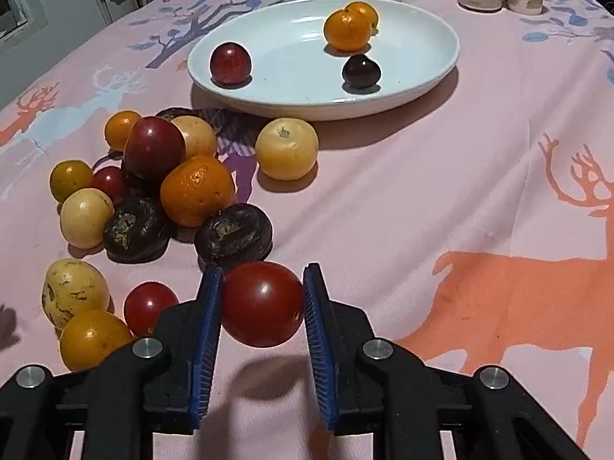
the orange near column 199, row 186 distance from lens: 22 cm
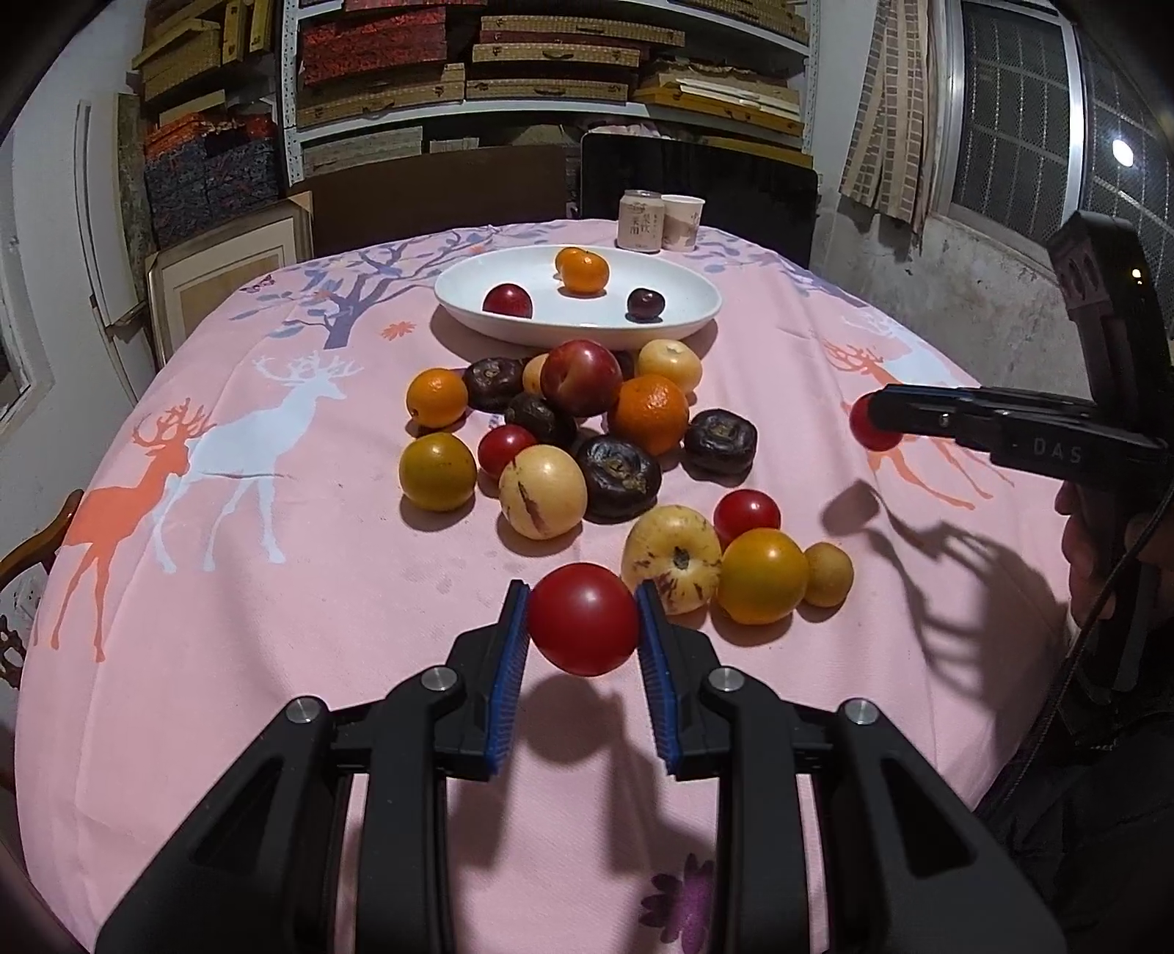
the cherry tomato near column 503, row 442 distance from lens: 22 cm
